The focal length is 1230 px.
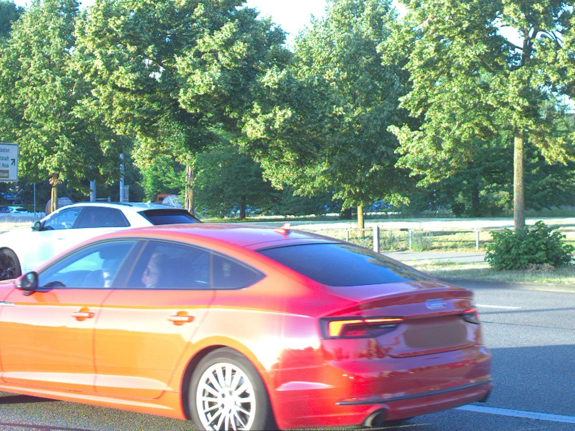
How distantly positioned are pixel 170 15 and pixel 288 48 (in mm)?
3303

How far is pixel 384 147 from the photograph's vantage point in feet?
126

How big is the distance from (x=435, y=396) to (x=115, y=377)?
2.38 metres

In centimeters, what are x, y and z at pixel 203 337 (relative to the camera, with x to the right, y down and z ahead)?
(-51, 74, 752)

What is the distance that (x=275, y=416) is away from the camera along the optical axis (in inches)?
282

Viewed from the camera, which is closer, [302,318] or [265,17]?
[302,318]

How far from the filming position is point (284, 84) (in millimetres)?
31739

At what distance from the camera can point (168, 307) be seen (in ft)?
25.7

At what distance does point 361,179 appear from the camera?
127 ft

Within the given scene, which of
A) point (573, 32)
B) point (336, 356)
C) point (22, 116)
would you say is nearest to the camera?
point (336, 356)

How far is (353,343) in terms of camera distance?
6.87 metres

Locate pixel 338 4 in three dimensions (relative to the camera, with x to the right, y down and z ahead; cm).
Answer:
(168, -688, 4028)

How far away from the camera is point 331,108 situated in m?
33.1

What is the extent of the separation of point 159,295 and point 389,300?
1709 millimetres

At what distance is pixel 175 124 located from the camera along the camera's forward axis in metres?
33.7

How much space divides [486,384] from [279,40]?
27.5 m

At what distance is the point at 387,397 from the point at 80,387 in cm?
251

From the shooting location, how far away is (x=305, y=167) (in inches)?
1587

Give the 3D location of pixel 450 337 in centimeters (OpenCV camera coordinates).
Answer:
(92, 68, 693)

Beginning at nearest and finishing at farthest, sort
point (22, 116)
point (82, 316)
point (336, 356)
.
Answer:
point (336, 356) → point (82, 316) → point (22, 116)

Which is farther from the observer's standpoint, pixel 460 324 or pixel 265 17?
pixel 265 17

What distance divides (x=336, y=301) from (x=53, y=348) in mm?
2386

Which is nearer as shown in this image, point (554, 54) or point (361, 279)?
point (361, 279)
